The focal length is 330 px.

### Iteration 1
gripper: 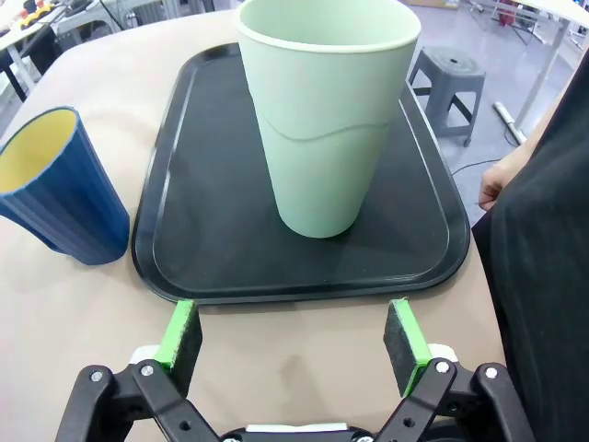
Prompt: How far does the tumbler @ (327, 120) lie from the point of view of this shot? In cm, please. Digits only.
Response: 14.5

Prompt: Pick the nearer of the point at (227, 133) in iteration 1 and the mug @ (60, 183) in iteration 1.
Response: mug @ (60, 183) in iteration 1


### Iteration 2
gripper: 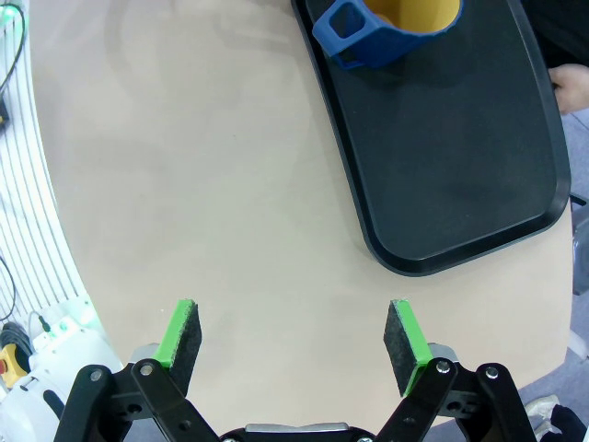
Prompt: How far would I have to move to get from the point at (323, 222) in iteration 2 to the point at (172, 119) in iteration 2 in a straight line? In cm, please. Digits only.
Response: 18.4

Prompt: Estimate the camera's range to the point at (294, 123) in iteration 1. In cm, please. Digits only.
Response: 15.2

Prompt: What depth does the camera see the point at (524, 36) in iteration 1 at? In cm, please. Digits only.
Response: 234.1

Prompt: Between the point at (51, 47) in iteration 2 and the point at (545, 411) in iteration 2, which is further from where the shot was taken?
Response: point at (545, 411) in iteration 2

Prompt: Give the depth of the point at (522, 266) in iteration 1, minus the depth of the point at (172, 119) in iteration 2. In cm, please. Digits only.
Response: -9.6

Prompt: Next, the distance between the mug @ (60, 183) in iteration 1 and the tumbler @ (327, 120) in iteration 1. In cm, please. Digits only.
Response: 15.6

